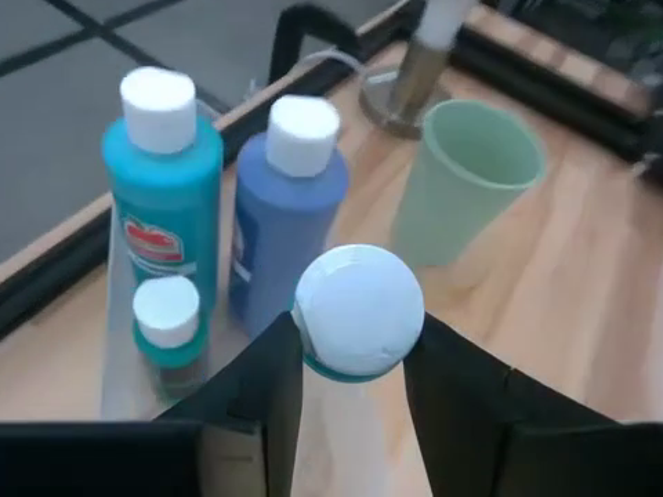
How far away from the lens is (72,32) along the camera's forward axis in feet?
5.750

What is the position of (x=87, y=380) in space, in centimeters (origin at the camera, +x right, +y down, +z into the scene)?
(-14.1, 7.6, 25.2)

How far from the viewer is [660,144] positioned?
0.480 m

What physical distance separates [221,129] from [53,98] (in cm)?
152.0

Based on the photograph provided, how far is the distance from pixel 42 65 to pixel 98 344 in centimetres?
179.6

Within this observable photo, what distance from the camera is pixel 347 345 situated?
89mm

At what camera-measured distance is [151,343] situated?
189mm

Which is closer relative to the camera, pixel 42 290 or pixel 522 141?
pixel 42 290

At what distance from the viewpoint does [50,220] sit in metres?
1.264

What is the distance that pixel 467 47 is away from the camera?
0.544 meters

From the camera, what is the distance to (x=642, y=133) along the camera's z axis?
0.509m

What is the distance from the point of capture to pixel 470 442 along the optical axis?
6.9cm

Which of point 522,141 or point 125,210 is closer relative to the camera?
point 125,210

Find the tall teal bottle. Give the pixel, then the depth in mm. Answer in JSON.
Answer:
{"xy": [165, 181], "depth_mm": 177}

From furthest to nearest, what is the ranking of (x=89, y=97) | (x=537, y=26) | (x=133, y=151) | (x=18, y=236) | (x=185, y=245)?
(x=537, y=26) → (x=89, y=97) → (x=18, y=236) → (x=185, y=245) → (x=133, y=151)

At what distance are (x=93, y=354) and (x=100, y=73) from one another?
1727mm

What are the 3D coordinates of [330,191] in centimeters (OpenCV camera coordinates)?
(0.0, -2.5, 19.6)
